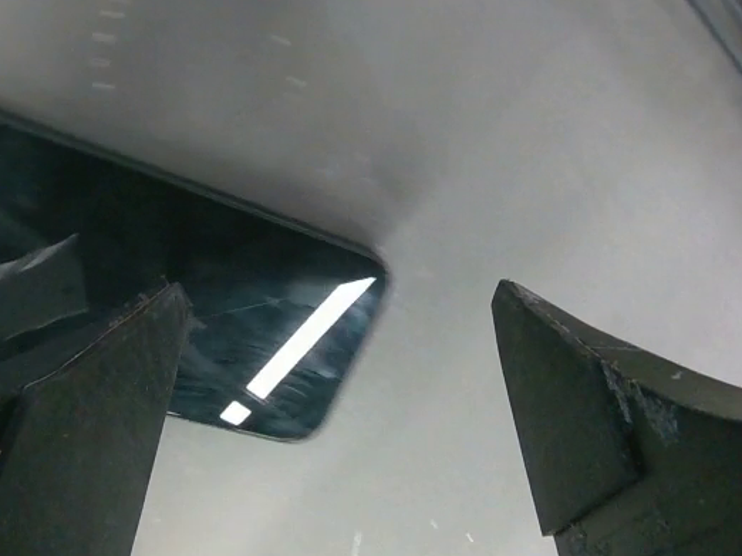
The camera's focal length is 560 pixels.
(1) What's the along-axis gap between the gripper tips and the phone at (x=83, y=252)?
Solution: 1.1 centimeters
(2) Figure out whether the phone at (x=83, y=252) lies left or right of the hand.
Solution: left
